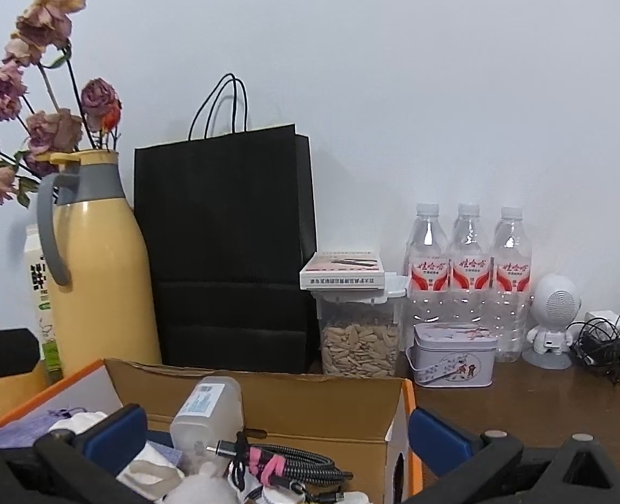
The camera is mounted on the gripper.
- I want the one farther from the camera, the open cardboard box at [306, 399] or the small tin at [452, 361]. Tell me briefly.
- The small tin, by depth.
- Check the photo: how much farther is the brown tabletop at [549, 410] than the point at [202, 467]? Report lengths in cm. Tell me briefly.
- Approximately 13.6 centimetres.
- Depth to the point at [392, 31], please. Report lengths in cm. Tell me briefly.
- It's roughly 55.4 centimetres from the lens.
- Could you check if the point at [16, 266] is closer to the camera than 160 centimetres? Write 1 for yes and 0 for no.
- 1
- Quick check: how far is the small tin at [452, 361] from the point at [202, 467]? Report lengths in cm. Tell me briefly.
- Roughly 33.0 centimetres in a straight line.
